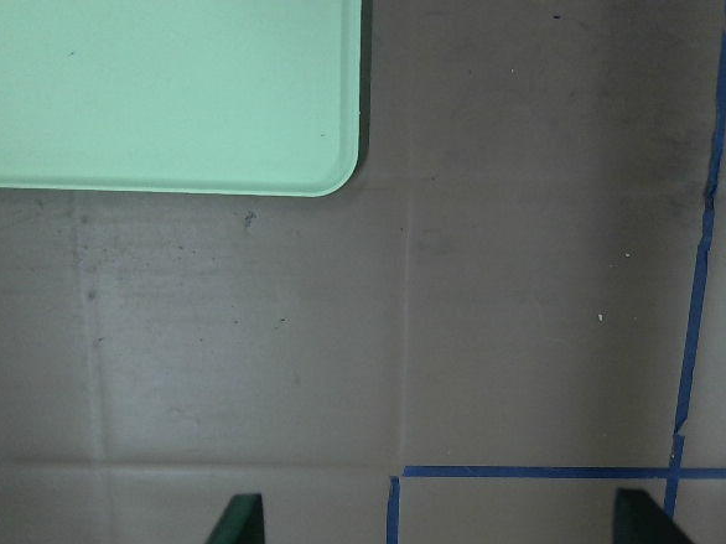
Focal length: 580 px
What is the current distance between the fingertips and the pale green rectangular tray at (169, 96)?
368 millimetres

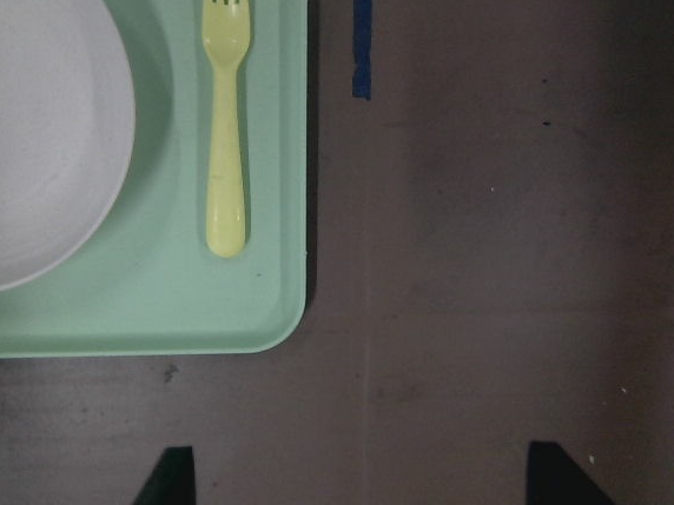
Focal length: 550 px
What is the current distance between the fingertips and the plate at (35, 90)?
263 millimetres

